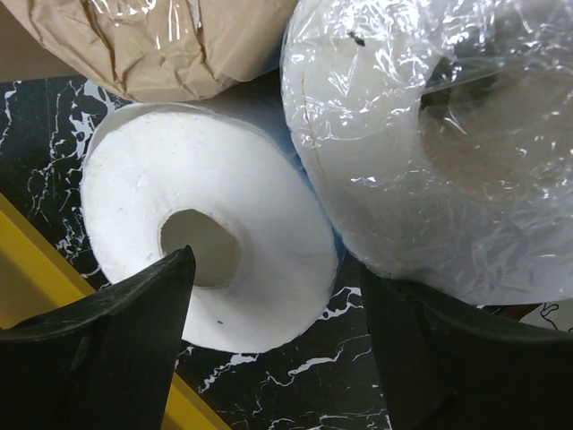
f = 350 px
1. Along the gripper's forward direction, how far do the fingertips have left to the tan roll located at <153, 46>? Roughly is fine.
1 cm
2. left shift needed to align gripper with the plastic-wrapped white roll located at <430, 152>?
no
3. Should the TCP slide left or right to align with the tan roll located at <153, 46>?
left
